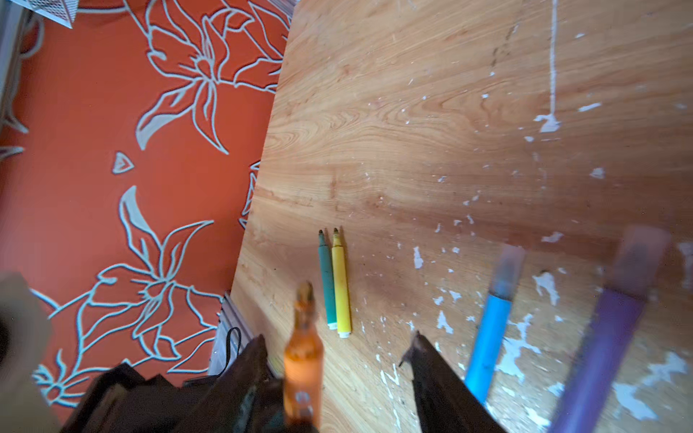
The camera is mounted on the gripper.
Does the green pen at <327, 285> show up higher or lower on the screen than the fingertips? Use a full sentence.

The green pen at <327, 285> is higher in the 2D image.

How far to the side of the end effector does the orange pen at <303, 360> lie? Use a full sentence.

The TCP must translate sideways to align with the orange pen at <303, 360>, by 1.1 centimeters to the left.

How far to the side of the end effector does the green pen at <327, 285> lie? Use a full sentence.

The TCP must translate sideways to align with the green pen at <327, 285>, by 1.2 centimeters to the left.

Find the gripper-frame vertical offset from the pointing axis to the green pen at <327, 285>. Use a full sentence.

The TCP, moving up or down in the gripper frame to center on the green pen at <327, 285>, needs to go 13.4 centimeters down.

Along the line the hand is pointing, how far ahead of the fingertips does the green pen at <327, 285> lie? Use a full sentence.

The along-axis distance from the fingertips to the green pen at <327, 285> works out to 17.6 centimeters.

